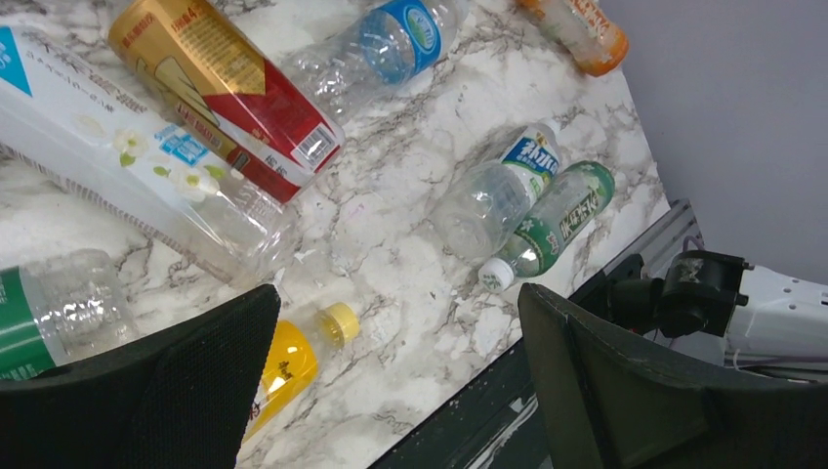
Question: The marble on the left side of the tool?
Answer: Yes.

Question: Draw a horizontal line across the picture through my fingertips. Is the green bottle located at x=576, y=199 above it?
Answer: Yes.

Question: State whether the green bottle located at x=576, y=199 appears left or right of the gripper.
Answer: Right.

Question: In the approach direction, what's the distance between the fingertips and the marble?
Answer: 14.1 centimeters.

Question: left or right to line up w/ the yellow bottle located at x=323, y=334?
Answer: Left.

